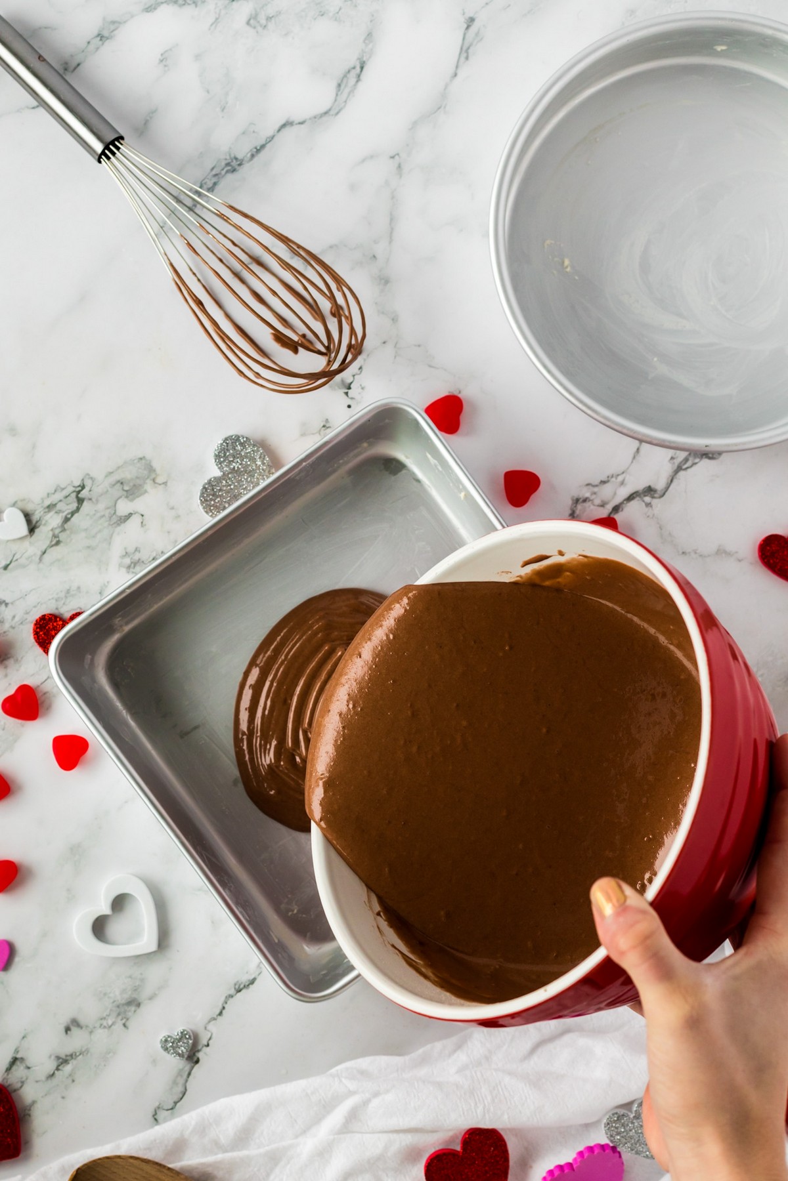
Comparing the square metal baking pan at pixel (215, 633) and the red ceramic mixing bowl at pixel (695, 850), the more distant object is the square metal baking pan.
The additional distance from the camera to the silver glitter heart at pixel (234, 474), beyond pixel (525, 571), is 12.0 cm.
Between the whisk wire loop at pixel (246, 281) and pixel (599, 577), the nearer to the camera turns out to be pixel (599, 577).
Taking depth into account, the red ceramic mixing bowl at pixel (695, 850) and the whisk wire loop at pixel (246, 281) are 40.0 cm apart.
As far as I can tell, pixel (758, 197) is 68.4 cm from the camera.
In camera coordinates, pixel (752, 164) has a depth of 68.7 cm.
